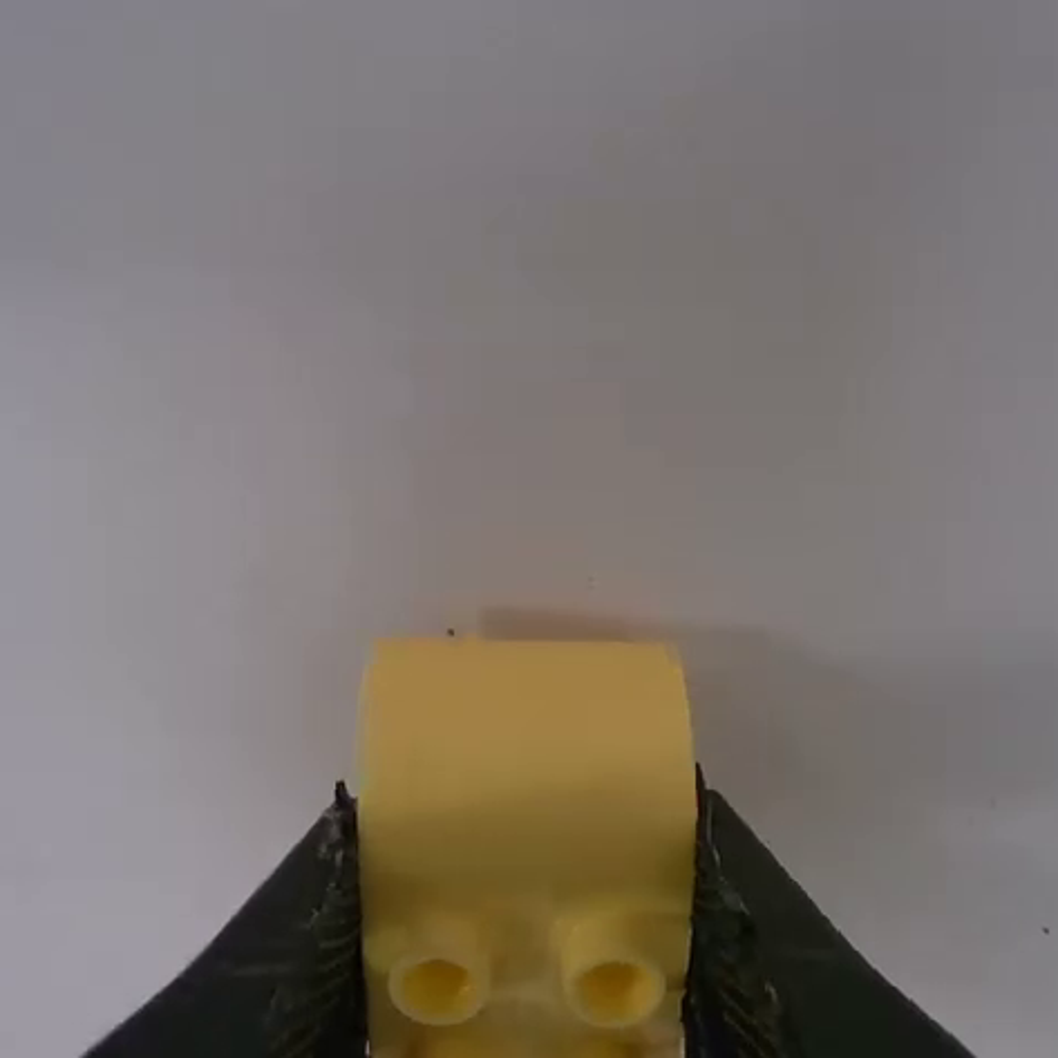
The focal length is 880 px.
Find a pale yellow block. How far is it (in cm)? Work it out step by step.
Position in the image: (529, 768)
Edges: (361, 848), (692, 848)
Apparent size = 692 - 361 = 331 px
Physical size ≈ 3.1 cm
Depth = focal length * physical size / apparent size = 880 * 3.1 / 331 = 8.2 cm
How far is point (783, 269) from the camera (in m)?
0.083
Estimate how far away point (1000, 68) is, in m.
0.075
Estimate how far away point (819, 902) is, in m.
0.108
